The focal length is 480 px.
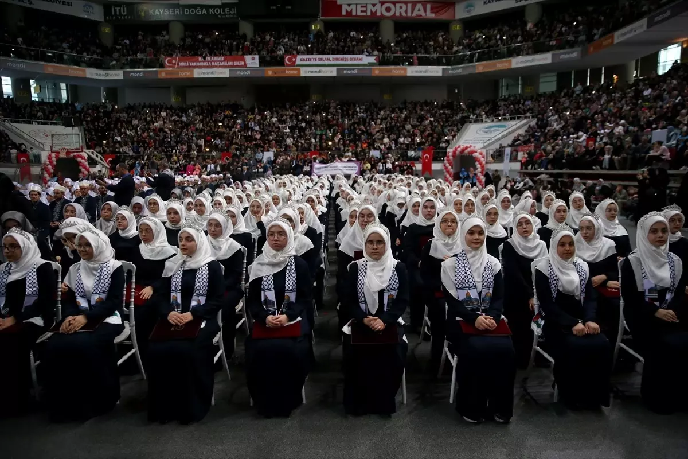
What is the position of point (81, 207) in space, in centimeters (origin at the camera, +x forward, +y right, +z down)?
(709, -389, -33)

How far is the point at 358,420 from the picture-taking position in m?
3.54

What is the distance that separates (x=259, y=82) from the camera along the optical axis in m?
31.6

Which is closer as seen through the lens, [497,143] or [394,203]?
[394,203]

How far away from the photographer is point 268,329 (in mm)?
3672

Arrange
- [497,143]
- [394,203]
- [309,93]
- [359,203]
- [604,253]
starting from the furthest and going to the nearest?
[309,93]
[497,143]
[394,203]
[359,203]
[604,253]

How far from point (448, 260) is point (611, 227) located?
2737 millimetres

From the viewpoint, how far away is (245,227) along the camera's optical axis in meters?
6.59

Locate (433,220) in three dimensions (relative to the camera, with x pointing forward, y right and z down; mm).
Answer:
(6090, 1143, -120)

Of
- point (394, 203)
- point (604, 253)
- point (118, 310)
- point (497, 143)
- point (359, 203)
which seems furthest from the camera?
point (497, 143)

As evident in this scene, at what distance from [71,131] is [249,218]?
904 inches

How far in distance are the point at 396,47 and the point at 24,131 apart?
70.3 ft

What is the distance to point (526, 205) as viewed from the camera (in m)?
7.21

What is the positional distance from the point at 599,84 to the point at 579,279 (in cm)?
2303

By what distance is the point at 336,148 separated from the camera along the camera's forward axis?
87.4 feet

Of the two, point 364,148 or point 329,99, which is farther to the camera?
point 329,99

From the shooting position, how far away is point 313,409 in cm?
372

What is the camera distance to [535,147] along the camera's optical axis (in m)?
20.1

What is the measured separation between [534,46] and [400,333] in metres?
25.6

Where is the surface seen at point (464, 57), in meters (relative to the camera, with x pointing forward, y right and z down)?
(27.62, 6.97, -9.92)

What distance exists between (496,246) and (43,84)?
1293 inches

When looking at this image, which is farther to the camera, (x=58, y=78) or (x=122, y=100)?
(x=122, y=100)

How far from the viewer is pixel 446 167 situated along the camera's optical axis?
2206 cm
